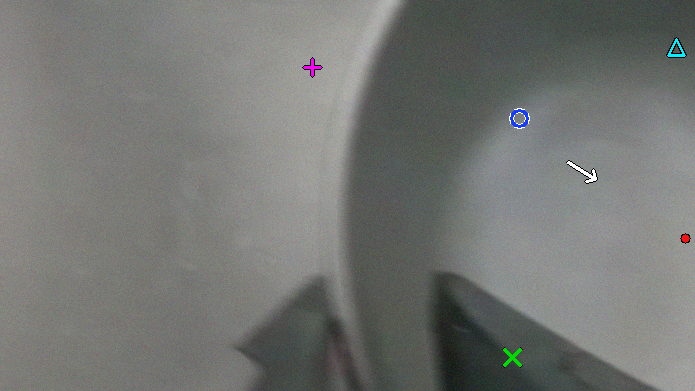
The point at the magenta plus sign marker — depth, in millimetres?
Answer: 280 mm
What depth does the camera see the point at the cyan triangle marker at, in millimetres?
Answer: 149 mm
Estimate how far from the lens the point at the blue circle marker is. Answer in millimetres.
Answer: 152 mm
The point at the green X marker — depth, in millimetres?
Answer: 72 mm
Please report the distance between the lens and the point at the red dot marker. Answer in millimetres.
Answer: 154 mm
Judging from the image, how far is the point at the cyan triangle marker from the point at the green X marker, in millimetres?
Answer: 114 mm
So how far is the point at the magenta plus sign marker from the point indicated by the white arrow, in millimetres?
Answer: 160 mm
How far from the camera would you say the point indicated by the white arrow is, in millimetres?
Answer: 155 mm
